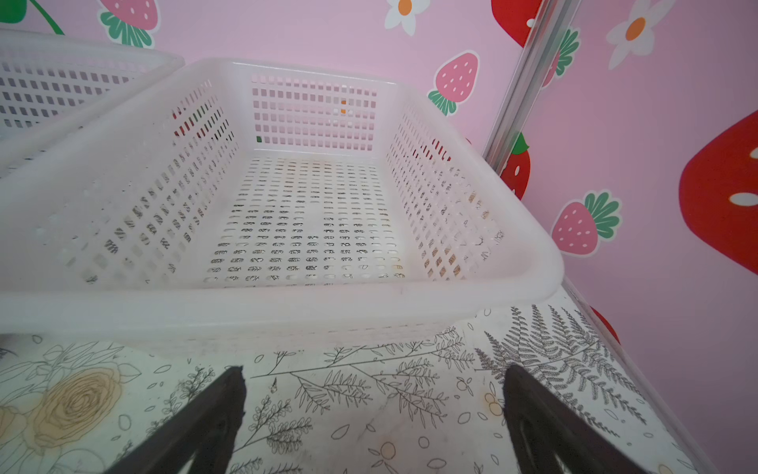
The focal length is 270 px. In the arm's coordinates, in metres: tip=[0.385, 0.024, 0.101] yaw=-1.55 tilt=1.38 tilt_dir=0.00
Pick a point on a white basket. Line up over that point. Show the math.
White basket: at (264, 185)
Where the gripper would land: (350, 461)
Error right in the picture ≈ -0.119 m
Error up in the picture ≈ 0.239 m
Picture right, in the arm's axes = (cos(yaw), sin(yaw)) = (cos(-1.55), sin(-1.55)) = (0.021, -1.000)
Picture up, in the arm's axes = (-sin(yaw), cos(yaw)) = (1.000, 0.021)
Move = error right * picture right + error up * picture up = -0.119 * (0.021, -1.000) + 0.239 * (1.000, 0.021) = (0.237, 0.124) m
Goal = tip + move = (0.385, 0.024) + (0.237, 0.124) = (0.622, 0.148) m
Distance to move = sqrt(0.237^2 + 0.124^2) = 0.267 m
Lined up to begin with (within 0.02 m)? 0.267 >= 0.02, so no
